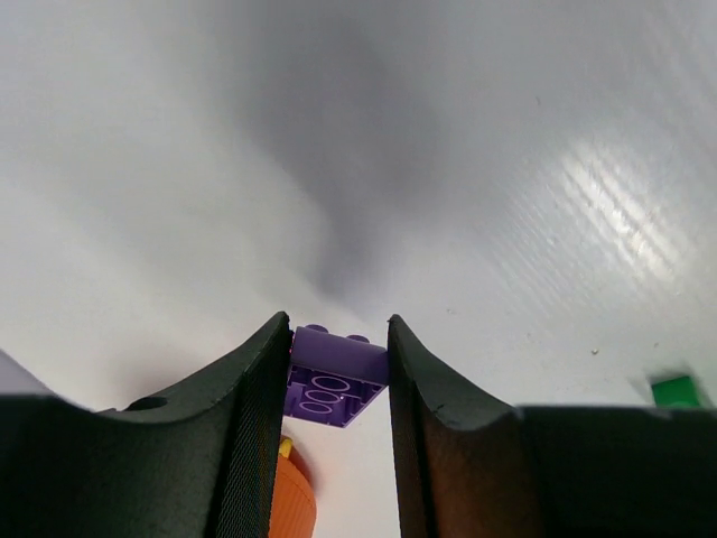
### What is the distance between the camera and the point at [238, 465]? Use m.
0.082 m.

### What is the distance between the camera and the point at [271, 80]? Use m.
0.167 m.

### What is the distance between the camera and the point at [497, 209]? Use m.
0.165 m.

